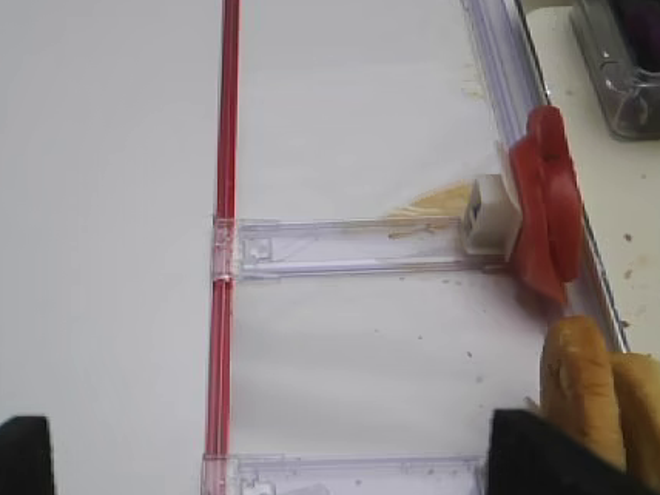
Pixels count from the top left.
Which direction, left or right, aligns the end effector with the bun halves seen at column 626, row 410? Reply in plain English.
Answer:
Right, no doubt.
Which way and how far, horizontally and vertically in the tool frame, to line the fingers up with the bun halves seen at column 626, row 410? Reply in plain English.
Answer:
Shift 12.4 centimetres right and 6.3 centimetres down.
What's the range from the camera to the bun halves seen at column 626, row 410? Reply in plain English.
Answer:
26.0 centimetres from the camera.
